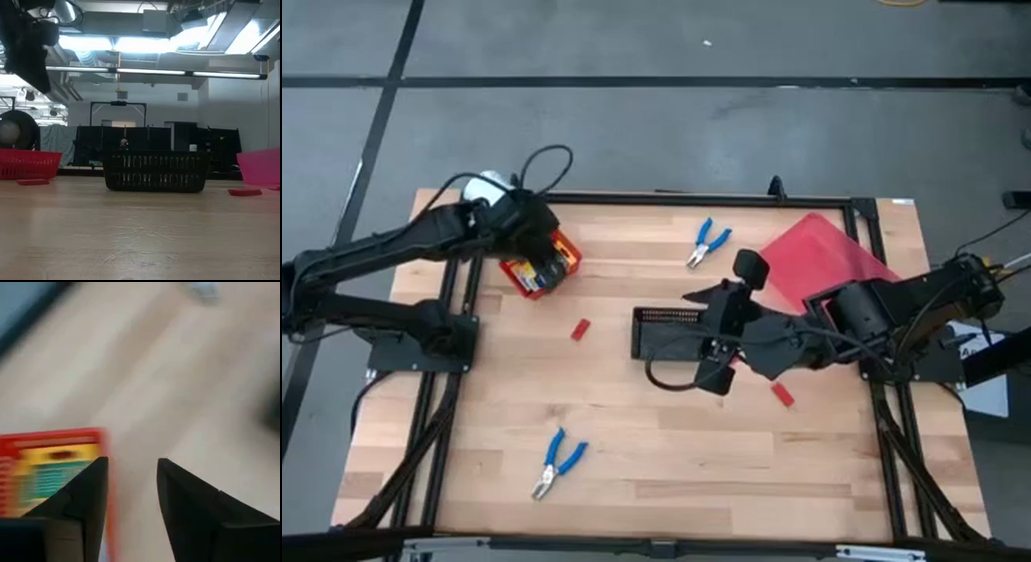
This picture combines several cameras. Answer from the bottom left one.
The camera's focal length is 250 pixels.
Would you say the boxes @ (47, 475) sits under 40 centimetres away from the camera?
yes

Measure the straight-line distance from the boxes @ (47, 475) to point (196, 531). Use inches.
The distance is about 7.9 inches.

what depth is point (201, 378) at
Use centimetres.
Its depth is about 33.2 centimetres.

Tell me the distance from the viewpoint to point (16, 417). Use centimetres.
29.1 centimetres, roughly.

